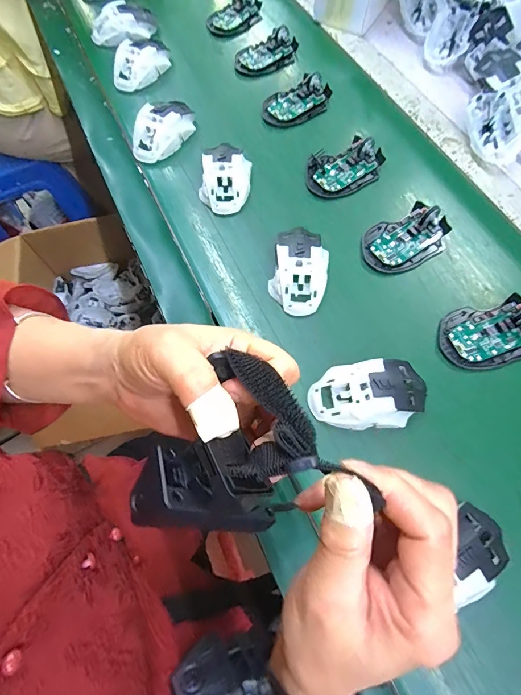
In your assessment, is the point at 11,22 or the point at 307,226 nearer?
the point at 307,226

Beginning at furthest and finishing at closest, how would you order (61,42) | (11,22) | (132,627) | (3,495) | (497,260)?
(11,22)
(61,42)
(497,260)
(132,627)
(3,495)

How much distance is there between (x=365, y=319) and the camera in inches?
16.59

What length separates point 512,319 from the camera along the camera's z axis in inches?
15.76

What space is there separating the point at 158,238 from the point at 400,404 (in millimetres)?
352

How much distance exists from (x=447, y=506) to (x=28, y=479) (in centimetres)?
23.3

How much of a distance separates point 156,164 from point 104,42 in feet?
0.98

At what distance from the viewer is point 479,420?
0.37 m

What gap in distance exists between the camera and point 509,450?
357 millimetres

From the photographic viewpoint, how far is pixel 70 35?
25.10 inches

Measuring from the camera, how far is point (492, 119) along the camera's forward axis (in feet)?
1.68

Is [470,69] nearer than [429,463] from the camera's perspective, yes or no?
No

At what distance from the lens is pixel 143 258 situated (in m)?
0.46

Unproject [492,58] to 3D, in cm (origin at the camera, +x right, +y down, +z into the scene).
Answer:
(34.2, -42.6, 53.9)

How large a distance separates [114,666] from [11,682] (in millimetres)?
59

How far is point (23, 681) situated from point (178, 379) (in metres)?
0.16

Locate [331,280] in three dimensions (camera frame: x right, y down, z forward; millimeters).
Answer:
(85, -80, 437)

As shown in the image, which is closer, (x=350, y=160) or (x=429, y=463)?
(x=429, y=463)

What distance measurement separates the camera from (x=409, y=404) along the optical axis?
1.170ft

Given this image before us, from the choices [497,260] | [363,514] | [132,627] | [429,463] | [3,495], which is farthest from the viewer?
[497,260]

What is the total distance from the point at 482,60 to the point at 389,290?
16.41 inches

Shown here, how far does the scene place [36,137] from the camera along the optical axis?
87.9cm

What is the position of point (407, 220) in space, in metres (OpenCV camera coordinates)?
(0.185, -0.159, 0.461)
